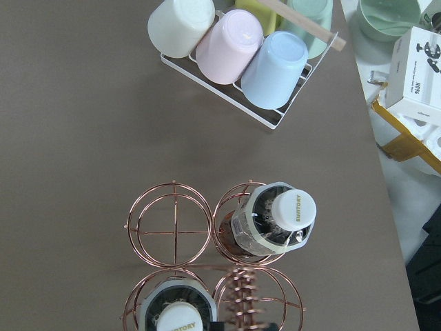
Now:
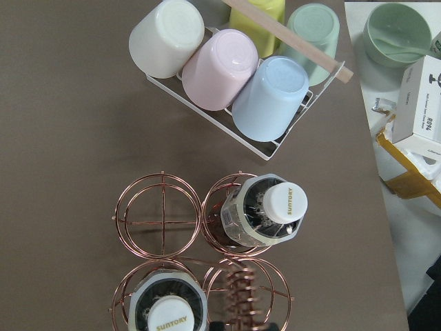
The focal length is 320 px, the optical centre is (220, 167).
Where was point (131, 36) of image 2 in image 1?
[150, 19]
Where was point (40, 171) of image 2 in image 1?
[73, 147]
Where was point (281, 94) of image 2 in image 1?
[284, 63]
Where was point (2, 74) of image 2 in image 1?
[31, 62]
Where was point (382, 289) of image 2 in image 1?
[380, 238]
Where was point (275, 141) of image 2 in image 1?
[280, 110]
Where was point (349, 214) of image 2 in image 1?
[348, 174]
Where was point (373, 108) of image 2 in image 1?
[369, 80]
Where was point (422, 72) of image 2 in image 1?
[409, 42]
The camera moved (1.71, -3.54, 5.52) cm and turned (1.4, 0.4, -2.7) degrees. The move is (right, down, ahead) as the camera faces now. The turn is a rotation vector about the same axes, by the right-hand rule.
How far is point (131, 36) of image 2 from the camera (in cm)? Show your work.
Same point in image 1: (150, 19)
Lens distortion: small
With the camera's turn undone = (150, 19) rotated by (-1.4, -0.4, 2.7) degrees = (155, 25)
Shift in x = 155 − 131 = 24 px
Pixels from centre = 155 − 220 = -65 px
Depth = (focal length × move right − pixels from centre × move ahead) / shift = (320 × 1.71 − (-65) × 5.52) / 24 = (547.2 − (-358.8)) / 24 = 906 / 24 = 37.8 cm
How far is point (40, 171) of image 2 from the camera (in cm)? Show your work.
Same point in image 1: (73, 147)
Lens distortion: small
With the camera's turn undone = (73, 147) rotated by (-1.4, -0.4, 2.7) degrees = (71, 148)
Shift in x = 71 − 40 = 31 px
Pixels from centre = 71 − 220 = -149 px
Depth = (focal length × move right − pixels from centre × move ahead) / shift = (320 × 1.71 − (-149) × 5.52) / 31 = (547.2 − (-822.48)) / 31 = 1369.68 / 31 = 44.2 cm
